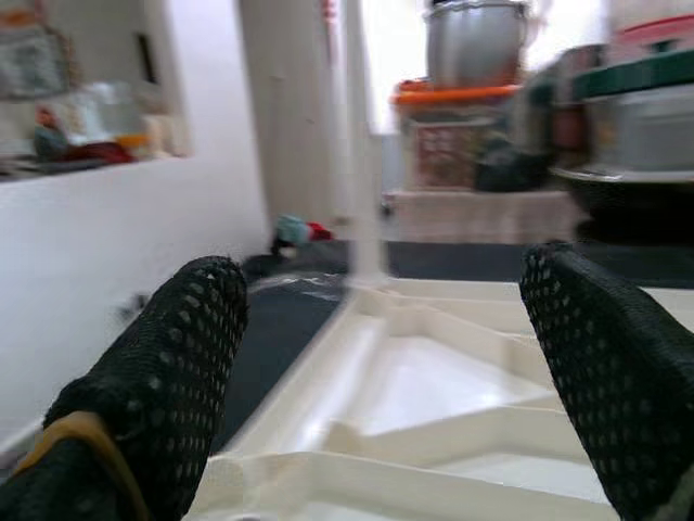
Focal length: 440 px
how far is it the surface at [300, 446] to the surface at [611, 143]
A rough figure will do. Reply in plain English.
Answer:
Best guess: 85 centimeters.
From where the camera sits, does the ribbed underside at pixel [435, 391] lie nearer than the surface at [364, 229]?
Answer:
yes
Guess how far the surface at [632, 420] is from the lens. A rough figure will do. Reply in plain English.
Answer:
Depth: 6 centimeters.
